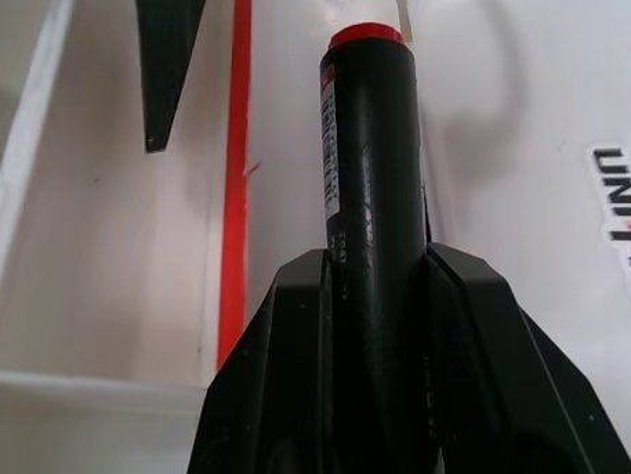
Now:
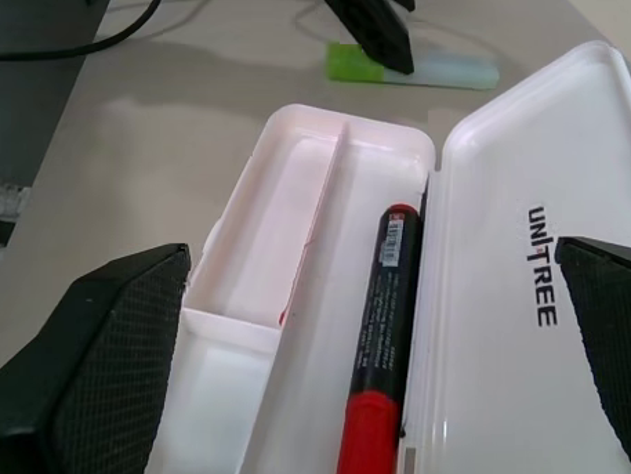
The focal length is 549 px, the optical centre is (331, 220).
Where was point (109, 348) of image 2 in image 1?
on the gripper
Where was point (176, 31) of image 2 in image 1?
out of view
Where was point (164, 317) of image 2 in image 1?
on the gripper
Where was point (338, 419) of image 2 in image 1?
hidden
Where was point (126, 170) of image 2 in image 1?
out of view
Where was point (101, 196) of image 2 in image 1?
out of view
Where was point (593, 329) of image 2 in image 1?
on the gripper
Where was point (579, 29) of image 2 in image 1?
out of view
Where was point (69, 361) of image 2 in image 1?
on the gripper
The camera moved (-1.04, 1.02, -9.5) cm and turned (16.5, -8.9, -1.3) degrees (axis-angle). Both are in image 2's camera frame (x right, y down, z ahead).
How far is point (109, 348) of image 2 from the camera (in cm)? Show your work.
In image 1: it moves with the camera, so can't triangulate
Estimated depth ≈ 6.7 cm
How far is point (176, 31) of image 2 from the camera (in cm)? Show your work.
In image 1: out of view, so can't triangulate
Estimated depth ≈ 39.2 cm
